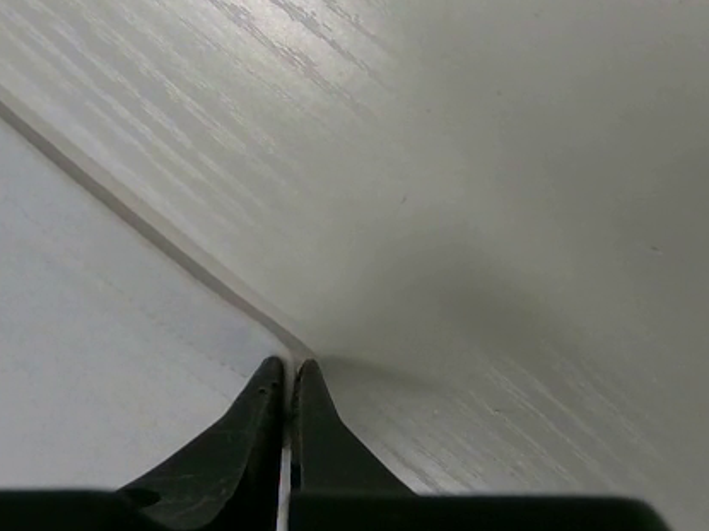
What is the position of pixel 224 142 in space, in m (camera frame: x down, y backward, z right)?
(-0.025, -0.137, -0.027)

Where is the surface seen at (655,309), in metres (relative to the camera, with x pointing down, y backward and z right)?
(0.009, -0.138, 0.060)

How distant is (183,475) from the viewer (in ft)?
0.265

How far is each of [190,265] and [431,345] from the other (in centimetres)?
5.5

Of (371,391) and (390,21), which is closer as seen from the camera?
(390,21)

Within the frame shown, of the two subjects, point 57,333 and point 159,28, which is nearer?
point 159,28

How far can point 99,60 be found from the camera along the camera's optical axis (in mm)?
135

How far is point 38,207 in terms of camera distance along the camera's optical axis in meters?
0.145

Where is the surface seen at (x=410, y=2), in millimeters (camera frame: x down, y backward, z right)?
(-49, -127, 10)

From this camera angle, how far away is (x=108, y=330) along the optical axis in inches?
5.97

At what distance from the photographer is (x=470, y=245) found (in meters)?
0.138

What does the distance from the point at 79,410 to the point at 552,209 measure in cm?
11.8

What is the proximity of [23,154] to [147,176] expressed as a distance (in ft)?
0.094

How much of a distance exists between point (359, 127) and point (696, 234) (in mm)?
68

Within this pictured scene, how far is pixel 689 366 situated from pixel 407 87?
0.265 ft

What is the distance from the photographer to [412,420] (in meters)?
0.150

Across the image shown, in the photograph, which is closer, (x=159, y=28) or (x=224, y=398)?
(x=159, y=28)

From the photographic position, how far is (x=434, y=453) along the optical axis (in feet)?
0.497

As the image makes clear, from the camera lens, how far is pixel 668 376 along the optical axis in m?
0.141

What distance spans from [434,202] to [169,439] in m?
0.084

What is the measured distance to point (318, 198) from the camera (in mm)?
138
